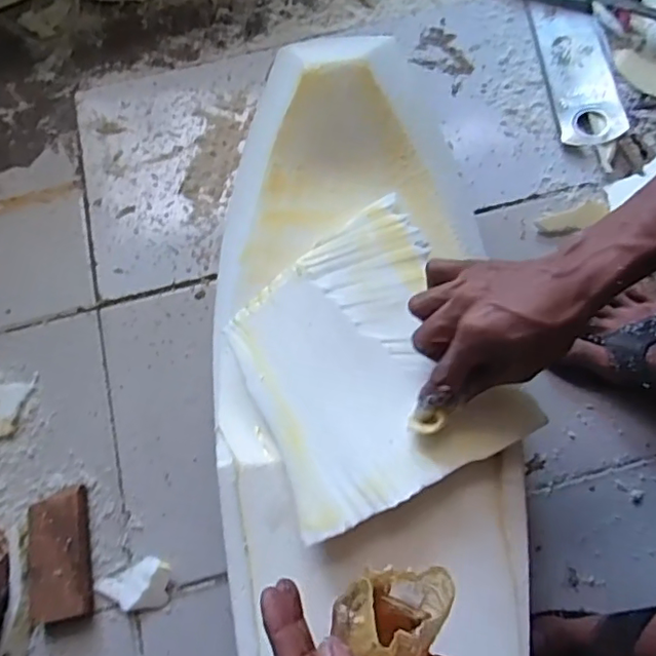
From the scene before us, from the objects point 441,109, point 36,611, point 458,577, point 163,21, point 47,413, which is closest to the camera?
point 458,577

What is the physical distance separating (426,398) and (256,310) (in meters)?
0.16

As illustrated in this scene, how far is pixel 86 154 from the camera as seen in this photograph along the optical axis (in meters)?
0.71

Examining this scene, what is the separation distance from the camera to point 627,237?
15.41 inches

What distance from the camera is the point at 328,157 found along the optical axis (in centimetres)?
55.9

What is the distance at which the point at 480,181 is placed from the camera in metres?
0.67

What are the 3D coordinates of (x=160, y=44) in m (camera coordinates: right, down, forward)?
(-0.219, -0.372, 0.764)

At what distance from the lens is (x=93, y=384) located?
63.7 centimetres

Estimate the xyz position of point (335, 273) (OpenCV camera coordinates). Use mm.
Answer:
(7, -48, 514)

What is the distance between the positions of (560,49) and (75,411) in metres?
0.70

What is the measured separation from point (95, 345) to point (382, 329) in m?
0.33

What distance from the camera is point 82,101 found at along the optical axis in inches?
28.89

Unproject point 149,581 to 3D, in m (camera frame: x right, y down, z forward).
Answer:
(-0.165, 0.234, 0.570)

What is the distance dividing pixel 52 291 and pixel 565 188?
0.59 metres

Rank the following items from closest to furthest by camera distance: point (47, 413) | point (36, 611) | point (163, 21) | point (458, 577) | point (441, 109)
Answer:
1. point (458, 577)
2. point (36, 611)
3. point (47, 413)
4. point (441, 109)
5. point (163, 21)

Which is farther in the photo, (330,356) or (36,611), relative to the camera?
(36,611)

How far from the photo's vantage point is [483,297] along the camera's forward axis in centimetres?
41.5

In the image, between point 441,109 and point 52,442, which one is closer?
point 52,442

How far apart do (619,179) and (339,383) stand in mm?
425

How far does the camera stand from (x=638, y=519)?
571 mm

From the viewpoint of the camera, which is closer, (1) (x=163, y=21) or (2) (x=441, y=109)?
(2) (x=441, y=109)

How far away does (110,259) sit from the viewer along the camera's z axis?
2.199 feet

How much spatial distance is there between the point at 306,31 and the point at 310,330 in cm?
46.4
